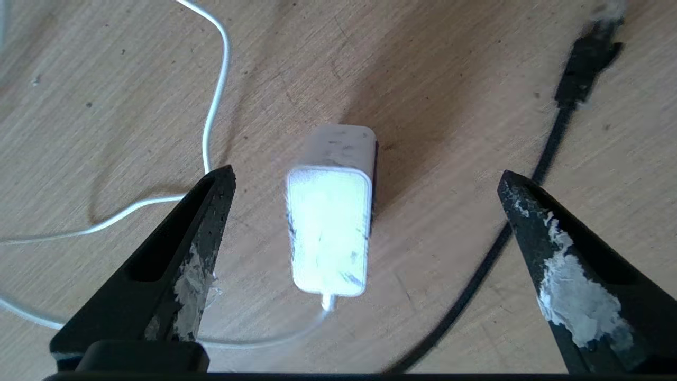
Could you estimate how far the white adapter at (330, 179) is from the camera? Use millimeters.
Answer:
112 mm
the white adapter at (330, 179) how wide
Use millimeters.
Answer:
29 mm
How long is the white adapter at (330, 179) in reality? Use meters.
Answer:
0.068 m
